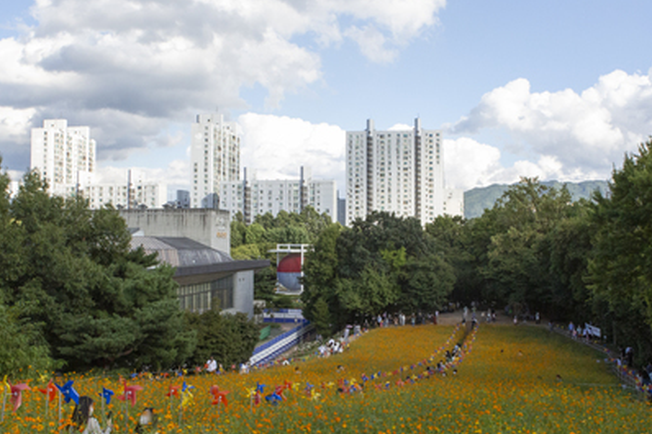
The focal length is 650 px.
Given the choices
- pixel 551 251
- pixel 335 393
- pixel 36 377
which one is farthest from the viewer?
pixel 551 251

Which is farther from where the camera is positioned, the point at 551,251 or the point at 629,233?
the point at 551,251

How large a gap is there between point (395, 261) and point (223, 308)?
1451cm

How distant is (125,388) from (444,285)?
155 ft

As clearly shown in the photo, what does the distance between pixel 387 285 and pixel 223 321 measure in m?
21.0

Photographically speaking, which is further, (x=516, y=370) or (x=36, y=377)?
(x=516, y=370)

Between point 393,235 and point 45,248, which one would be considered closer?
point 45,248

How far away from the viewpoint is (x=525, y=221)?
5674 cm

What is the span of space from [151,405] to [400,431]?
405cm

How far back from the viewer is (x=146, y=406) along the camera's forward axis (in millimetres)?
9827

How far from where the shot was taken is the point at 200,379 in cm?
1762

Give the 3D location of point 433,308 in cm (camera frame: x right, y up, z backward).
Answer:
(927, -794, -5598)

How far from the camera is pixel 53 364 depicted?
75.8ft

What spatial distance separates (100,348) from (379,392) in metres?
13.7

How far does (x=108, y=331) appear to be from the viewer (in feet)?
81.1

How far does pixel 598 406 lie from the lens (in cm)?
1199

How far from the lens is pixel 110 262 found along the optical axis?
28296mm

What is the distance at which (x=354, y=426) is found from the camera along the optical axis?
30.6 feet

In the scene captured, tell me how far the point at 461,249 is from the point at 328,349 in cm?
3608

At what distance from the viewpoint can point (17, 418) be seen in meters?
8.13

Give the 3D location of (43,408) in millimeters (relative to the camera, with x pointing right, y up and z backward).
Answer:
(-3965, -2701, -9221)

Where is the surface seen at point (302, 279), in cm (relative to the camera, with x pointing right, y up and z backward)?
(-200, -537, -5590)

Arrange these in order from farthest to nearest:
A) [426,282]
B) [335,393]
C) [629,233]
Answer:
1. [426,282]
2. [629,233]
3. [335,393]
